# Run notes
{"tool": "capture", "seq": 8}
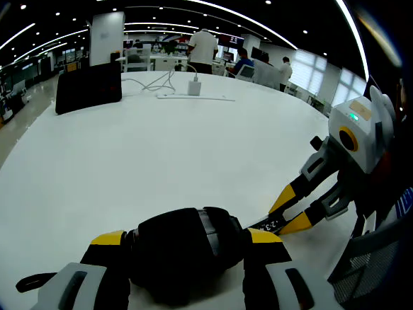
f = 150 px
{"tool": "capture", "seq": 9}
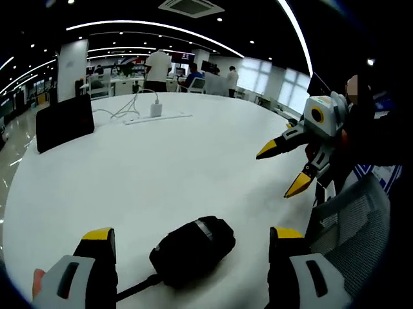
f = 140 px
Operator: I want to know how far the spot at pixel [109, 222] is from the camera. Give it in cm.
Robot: 15 cm.
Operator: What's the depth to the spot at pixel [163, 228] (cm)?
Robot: 17 cm.
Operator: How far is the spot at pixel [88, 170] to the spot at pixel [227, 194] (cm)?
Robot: 28 cm.
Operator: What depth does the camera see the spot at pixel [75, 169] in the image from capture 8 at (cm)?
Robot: 16 cm.
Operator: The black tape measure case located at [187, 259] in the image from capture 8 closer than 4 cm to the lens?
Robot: No.
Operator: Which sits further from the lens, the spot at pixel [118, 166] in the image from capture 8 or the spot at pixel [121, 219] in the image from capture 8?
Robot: The spot at pixel [118, 166] in the image from capture 8.
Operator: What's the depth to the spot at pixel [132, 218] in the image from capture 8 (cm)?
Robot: 14 cm.
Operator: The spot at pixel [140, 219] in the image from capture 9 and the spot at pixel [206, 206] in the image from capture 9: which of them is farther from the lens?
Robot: The spot at pixel [206, 206] in the image from capture 9.
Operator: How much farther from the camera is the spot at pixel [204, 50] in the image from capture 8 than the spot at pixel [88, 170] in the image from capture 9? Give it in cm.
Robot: 167 cm.
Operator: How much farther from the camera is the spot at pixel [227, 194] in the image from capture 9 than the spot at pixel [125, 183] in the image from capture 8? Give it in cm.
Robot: 7 cm.
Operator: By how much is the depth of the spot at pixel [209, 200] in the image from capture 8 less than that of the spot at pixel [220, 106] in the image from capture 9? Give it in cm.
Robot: 58 cm.
